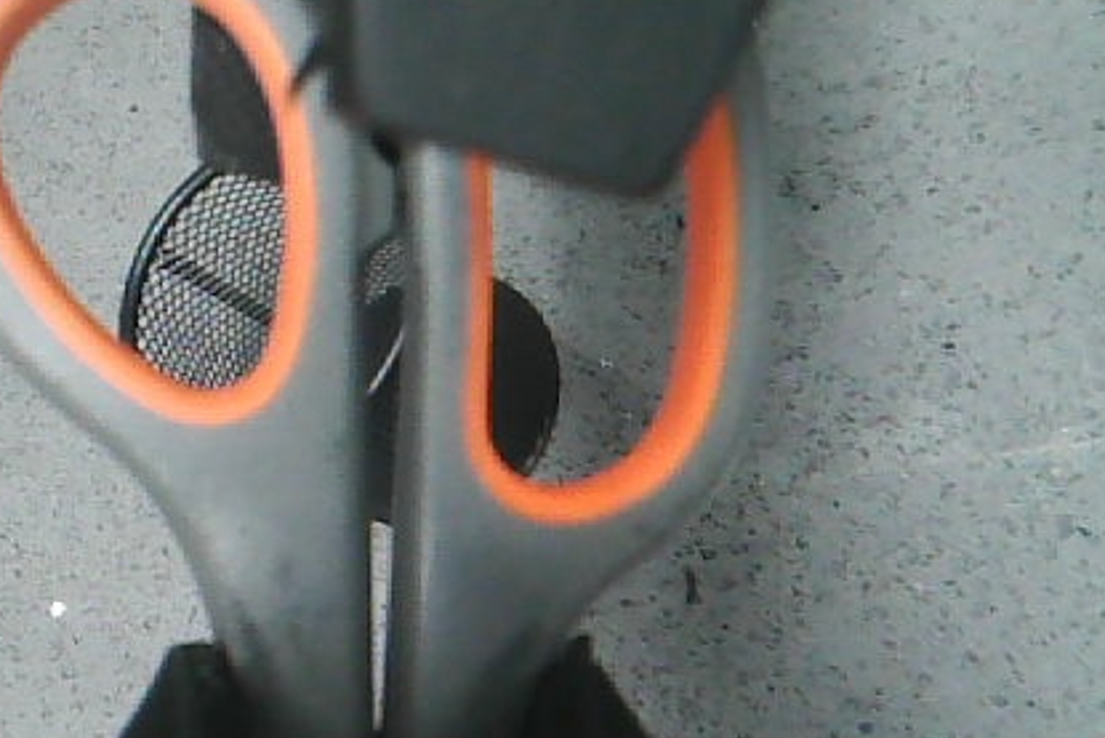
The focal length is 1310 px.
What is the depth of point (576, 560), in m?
0.108
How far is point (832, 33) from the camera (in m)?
0.369
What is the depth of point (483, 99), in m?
0.086
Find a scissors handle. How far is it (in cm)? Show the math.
Position in the image: (501, 558)
Opposite edges: (399, 486), (705, 498)
Size in the image = √((705 - 399)² + (498 - 486)²) = 306 px
Physical size ≈ 2.6 cm
Depth = focal length · physical size / size in the image = 1310 · 2.6 / 306 = 11.1 cm
